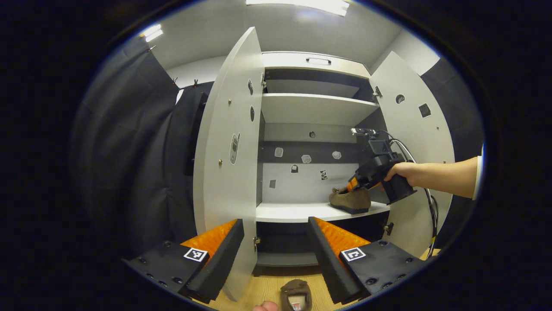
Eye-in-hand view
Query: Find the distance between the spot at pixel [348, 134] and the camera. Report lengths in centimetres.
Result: 74.5 cm
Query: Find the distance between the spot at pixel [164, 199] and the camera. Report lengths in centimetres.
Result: 68.0 cm
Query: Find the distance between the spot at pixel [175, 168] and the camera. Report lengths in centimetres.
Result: 80.6 cm
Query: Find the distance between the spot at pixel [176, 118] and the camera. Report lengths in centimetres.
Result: 85.2 cm
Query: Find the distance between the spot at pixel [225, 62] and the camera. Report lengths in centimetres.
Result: 17.0 cm
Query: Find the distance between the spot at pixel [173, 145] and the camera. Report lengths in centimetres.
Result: 80.3 cm
